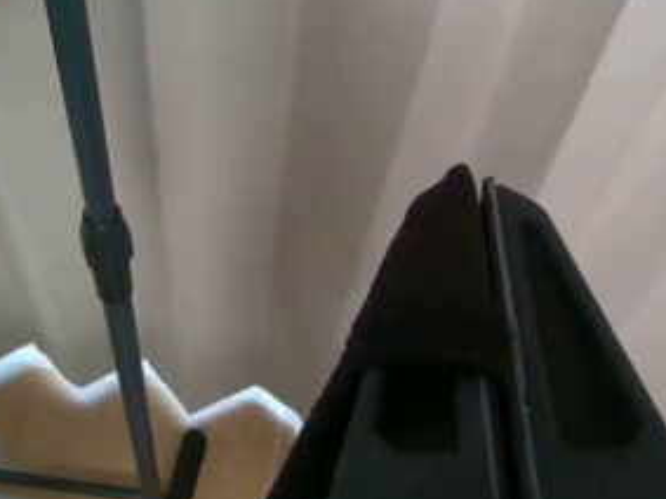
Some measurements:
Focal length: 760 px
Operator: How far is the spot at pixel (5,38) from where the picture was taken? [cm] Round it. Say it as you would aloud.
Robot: Seventy centimetres.
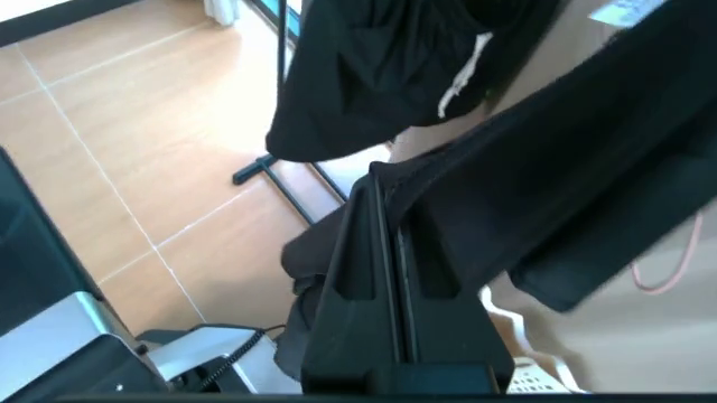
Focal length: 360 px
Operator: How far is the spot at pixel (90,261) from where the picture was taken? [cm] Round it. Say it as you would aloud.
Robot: One hundred ten centimetres.
